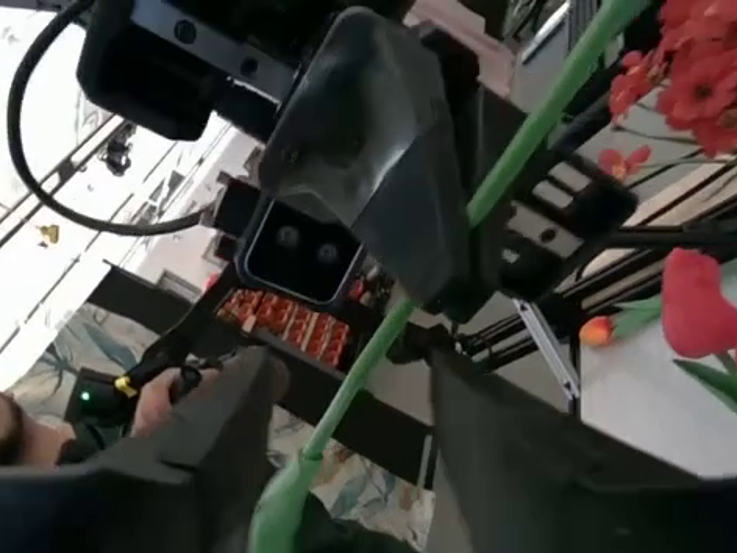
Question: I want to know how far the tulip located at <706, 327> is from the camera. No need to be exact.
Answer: 205 mm

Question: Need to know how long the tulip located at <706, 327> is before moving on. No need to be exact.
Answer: 45 mm

